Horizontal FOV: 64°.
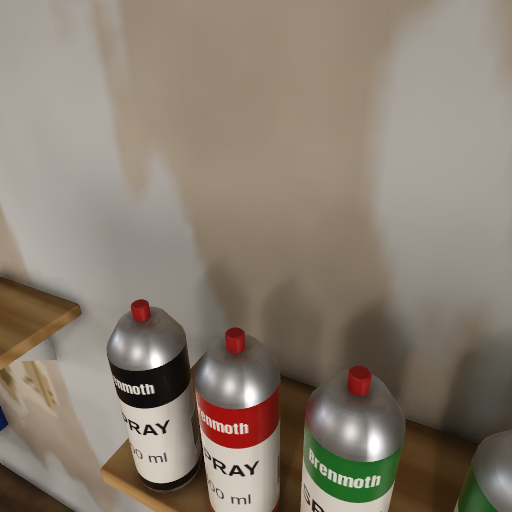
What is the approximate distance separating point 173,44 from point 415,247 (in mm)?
296

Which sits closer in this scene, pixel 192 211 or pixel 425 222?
pixel 425 222

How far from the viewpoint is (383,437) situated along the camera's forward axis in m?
0.243

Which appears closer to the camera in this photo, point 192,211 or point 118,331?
point 118,331

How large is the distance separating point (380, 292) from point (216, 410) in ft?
0.672

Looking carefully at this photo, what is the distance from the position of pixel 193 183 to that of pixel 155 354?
0.208 metres

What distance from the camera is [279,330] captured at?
489mm

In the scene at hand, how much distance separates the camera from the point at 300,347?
48.5cm

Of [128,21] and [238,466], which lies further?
[128,21]

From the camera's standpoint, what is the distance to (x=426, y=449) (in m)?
0.422

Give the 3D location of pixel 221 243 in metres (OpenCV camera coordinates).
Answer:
(-0.040, -0.014, 0.471)

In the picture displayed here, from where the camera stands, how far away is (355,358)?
454 mm

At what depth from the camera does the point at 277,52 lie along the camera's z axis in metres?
0.348

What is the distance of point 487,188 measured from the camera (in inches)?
12.57

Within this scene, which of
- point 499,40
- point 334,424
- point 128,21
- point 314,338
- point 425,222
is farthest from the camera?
point 314,338

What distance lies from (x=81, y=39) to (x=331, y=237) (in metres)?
0.339

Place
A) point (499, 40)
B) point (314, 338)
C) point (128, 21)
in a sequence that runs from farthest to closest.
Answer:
1. point (314, 338)
2. point (128, 21)
3. point (499, 40)

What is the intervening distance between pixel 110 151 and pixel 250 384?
13.53 inches

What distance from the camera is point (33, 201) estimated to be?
23.85 inches

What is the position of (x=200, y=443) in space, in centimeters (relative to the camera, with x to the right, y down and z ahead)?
(-5.9, 20.0, 43.5)

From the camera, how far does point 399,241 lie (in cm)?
37.1

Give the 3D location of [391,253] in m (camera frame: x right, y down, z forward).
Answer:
(0.126, -0.002, 0.380)

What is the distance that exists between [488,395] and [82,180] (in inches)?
20.81
